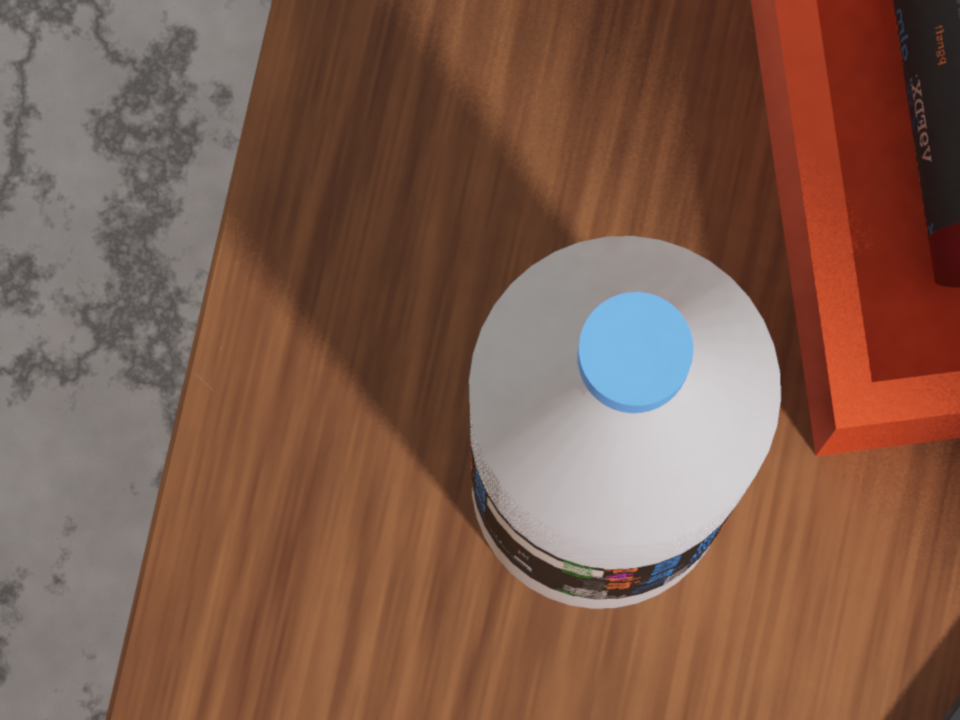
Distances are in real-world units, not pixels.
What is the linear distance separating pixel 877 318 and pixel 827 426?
0.07m

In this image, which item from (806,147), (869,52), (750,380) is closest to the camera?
(750,380)

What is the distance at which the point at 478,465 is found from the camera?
1.11 meters

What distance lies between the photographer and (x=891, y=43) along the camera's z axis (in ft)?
4.26

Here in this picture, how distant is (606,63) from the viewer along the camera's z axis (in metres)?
1.30

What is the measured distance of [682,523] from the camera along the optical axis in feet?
3.41

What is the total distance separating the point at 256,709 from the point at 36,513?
25.01 inches

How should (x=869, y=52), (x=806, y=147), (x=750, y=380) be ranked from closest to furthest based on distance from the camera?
(x=750, y=380) < (x=806, y=147) < (x=869, y=52)

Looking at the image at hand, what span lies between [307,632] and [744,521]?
15.5cm

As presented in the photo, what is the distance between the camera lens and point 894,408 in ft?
3.96

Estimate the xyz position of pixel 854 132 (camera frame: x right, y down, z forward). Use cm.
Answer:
(13.0, -7.9, 129.5)

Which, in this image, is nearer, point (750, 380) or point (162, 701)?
point (750, 380)

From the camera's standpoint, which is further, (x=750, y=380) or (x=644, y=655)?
(x=644, y=655)

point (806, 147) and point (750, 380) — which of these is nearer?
point (750, 380)

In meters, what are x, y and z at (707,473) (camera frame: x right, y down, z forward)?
(0.063, 0.031, 1.028)

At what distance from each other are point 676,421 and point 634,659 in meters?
0.28

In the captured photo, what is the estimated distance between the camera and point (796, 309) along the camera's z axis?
128.4cm

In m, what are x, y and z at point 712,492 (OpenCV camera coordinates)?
(0.065, 0.037, 1.036)

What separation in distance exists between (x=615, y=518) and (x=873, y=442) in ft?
0.81

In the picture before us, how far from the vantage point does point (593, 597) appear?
1228 mm

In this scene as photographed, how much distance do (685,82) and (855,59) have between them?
6.0 centimetres

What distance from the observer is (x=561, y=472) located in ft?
3.36

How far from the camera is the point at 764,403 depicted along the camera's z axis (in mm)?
1040
